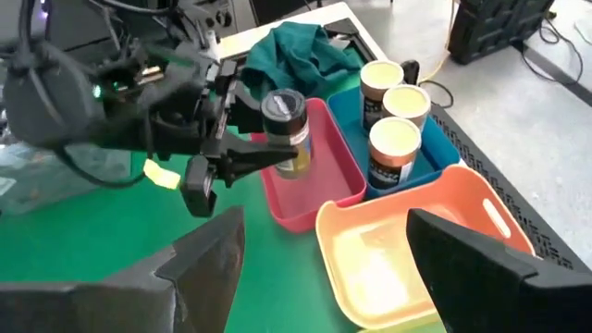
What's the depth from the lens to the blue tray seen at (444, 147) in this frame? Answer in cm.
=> 40.9 centimetres, roughly.
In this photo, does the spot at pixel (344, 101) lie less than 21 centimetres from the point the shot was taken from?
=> No.
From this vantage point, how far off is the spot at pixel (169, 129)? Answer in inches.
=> About 11.0 inches.
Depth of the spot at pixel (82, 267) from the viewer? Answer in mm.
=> About 447 millimetres.
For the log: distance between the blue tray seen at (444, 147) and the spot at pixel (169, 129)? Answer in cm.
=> I'd say 34.3 centimetres.
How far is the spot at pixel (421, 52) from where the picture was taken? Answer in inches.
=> The depth is 75.9 inches.
